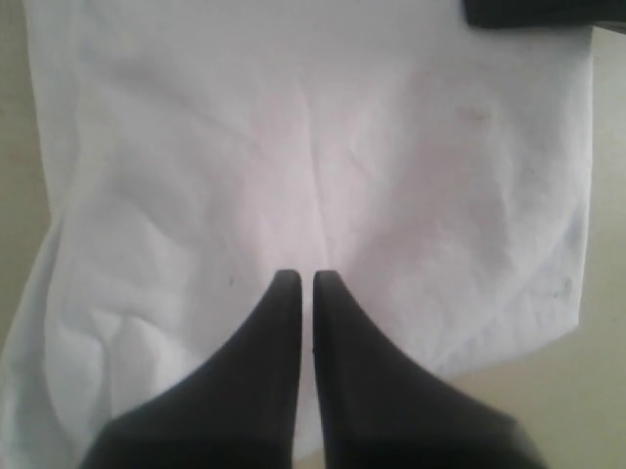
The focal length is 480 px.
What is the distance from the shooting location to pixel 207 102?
19.2 cm

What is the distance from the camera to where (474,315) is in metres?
0.226

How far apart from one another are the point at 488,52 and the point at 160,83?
0.155 meters

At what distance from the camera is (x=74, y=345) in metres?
0.172

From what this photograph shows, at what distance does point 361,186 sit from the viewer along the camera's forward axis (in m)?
0.213

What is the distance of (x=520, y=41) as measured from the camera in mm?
241

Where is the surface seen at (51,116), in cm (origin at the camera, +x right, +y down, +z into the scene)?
(-9.4, -3.5, 17.7)

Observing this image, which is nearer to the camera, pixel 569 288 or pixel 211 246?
pixel 211 246

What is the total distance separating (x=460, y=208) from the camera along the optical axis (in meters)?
0.229

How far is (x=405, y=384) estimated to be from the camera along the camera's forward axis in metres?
0.074

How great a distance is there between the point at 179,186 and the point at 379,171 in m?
0.087

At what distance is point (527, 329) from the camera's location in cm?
23.9

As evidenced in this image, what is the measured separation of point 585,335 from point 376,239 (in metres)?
0.129

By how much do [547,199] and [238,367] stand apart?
209 mm

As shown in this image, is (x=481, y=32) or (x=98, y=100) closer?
(x=98, y=100)

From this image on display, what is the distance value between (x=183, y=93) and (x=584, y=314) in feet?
0.734

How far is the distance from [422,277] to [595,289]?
0.340 feet

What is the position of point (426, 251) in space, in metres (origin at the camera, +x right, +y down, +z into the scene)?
(0.054, 0.018, 0.222)

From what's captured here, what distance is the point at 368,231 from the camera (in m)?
0.214

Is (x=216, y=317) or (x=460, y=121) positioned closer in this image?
(x=216, y=317)

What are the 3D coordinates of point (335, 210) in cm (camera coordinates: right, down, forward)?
(1.0, -0.1, 20.9)
